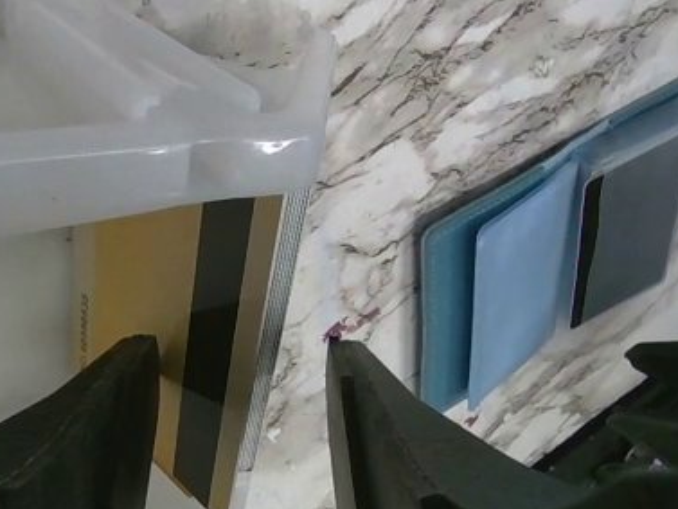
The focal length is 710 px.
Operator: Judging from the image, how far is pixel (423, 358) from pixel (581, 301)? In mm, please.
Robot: roughly 82 mm
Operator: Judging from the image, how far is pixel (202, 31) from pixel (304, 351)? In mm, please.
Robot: roughly 122 mm
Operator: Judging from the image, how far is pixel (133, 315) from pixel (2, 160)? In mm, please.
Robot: roughly 84 mm
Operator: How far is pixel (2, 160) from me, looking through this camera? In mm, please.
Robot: It's about 67 mm away.
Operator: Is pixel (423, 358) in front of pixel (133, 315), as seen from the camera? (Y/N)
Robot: N
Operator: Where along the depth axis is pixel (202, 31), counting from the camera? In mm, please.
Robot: I'd say 163 mm.
